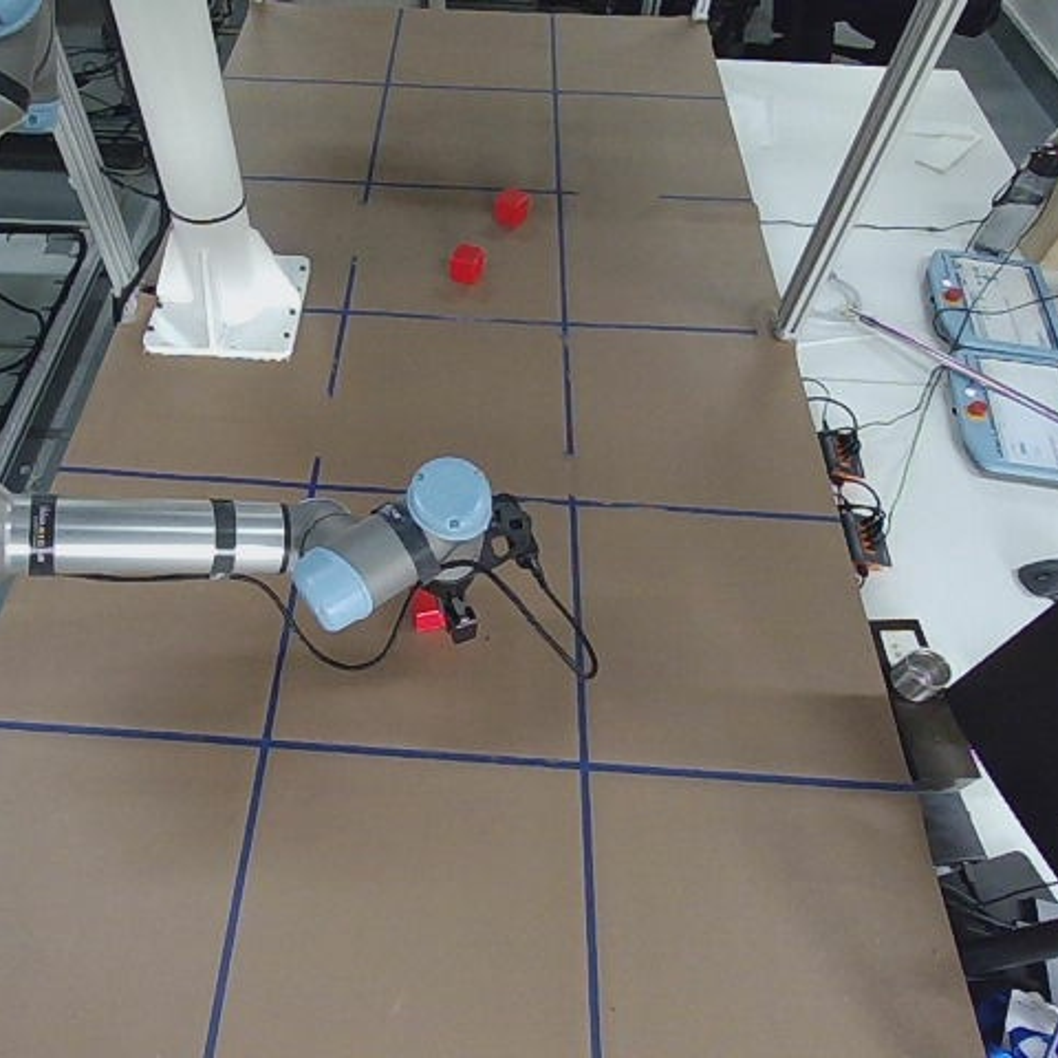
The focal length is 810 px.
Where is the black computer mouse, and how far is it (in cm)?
(1052, 578), 125.8 cm
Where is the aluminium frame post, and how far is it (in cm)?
(926, 36), 101.8 cm
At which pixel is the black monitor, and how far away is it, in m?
(1045, 715), 0.857 m
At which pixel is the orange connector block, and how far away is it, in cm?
(840, 444), 138.7 cm
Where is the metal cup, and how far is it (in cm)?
(920, 675), 108.7 cm
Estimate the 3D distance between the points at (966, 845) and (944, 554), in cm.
48.1
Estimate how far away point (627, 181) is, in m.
1.72
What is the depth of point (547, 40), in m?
2.08
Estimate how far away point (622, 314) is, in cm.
148.8
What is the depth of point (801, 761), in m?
1.01
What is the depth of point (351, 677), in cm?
107.4
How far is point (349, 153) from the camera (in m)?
1.78
